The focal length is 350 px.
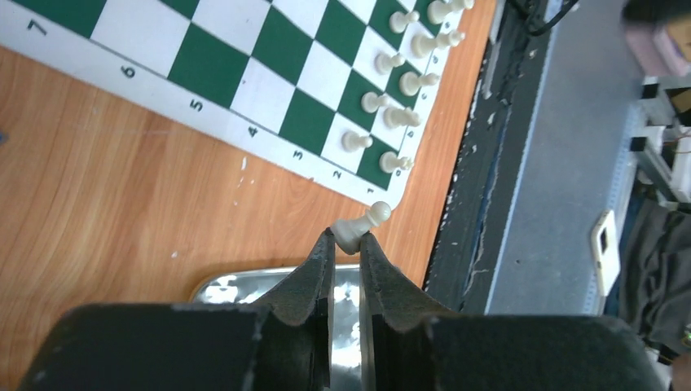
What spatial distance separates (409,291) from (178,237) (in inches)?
6.79

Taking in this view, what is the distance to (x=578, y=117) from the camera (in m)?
0.529

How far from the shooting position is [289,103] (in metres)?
0.244

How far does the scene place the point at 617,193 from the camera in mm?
678

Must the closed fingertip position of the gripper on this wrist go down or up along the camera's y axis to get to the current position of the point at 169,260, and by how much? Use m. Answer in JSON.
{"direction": "down", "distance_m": 0.019}

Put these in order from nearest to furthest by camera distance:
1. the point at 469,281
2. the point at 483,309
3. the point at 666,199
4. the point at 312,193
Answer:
the point at 312,193 < the point at 469,281 < the point at 483,309 < the point at 666,199

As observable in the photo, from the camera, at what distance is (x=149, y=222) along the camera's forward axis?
0.661ft

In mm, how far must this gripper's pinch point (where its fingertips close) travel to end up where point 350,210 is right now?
141

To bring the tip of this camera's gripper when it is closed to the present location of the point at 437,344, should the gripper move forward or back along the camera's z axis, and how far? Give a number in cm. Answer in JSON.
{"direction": "back", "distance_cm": 11.1}

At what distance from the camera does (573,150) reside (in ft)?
1.736

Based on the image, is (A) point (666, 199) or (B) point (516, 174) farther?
(A) point (666, 199)

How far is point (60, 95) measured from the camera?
171 millimetres

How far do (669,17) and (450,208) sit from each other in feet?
0.911

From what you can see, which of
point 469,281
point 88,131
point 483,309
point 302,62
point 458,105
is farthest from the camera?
point 483,309

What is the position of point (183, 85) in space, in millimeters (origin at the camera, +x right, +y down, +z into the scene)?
(-97, -66, 202)

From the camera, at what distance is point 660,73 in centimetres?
66.6

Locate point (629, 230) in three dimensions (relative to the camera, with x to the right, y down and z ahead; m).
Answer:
(0.666, 0.075, 0.835)

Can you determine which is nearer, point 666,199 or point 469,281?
point 469,281

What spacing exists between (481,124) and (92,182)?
13.87 inches

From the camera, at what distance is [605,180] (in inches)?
24.76

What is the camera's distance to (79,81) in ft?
0.573

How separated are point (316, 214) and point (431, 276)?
0.160 meters

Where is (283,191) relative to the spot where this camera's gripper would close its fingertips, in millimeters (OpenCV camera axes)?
(-47, -22, 102)

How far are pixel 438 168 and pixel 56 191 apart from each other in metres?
0.294

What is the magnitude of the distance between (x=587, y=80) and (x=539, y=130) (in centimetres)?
16.4

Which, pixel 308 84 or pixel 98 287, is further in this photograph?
pixel 308 84

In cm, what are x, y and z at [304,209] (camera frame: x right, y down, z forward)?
(-3.5, 0.8, 26.3)
